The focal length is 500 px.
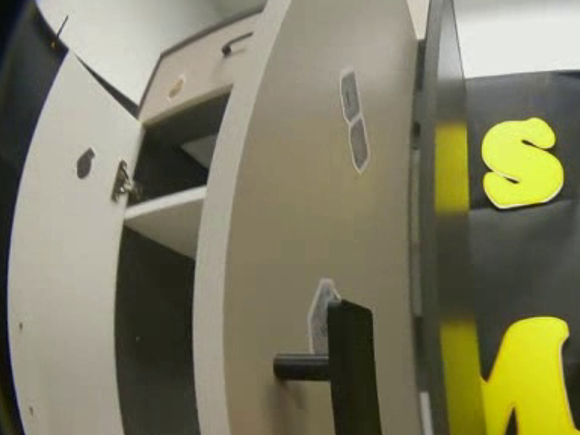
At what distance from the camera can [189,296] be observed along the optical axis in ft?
3.101

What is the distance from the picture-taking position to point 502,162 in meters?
1.007

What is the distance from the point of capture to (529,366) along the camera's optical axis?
0.775 metres

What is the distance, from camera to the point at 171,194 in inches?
35.83

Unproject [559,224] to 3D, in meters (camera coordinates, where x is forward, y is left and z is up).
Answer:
(0.902, -0.568, -0.011)

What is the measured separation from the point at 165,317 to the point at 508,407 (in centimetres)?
67.2

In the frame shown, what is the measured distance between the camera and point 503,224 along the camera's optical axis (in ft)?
3.112

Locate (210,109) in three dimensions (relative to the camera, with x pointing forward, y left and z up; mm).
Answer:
(744, 141, 185)

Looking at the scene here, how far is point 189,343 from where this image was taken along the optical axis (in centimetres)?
91.1

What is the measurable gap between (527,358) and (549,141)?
1.967 ft

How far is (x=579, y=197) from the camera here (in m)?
0.917

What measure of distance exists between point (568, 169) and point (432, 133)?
760mm

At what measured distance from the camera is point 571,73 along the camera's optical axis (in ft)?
3.648

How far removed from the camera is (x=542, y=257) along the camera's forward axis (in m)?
0.878

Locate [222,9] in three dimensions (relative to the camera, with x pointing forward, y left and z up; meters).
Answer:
(3.203, 0.685, 1.624)
